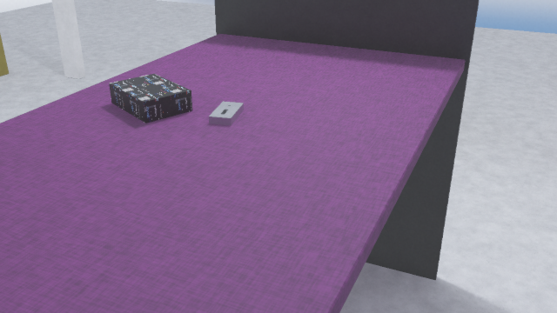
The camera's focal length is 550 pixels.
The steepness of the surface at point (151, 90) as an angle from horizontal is 0°.
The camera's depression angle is 25°.
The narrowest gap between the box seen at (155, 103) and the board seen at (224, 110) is 53 mm.
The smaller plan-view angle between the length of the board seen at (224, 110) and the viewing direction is 13°.
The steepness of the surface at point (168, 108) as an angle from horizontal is 90°.
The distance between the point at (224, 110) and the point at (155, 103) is 128 mm.
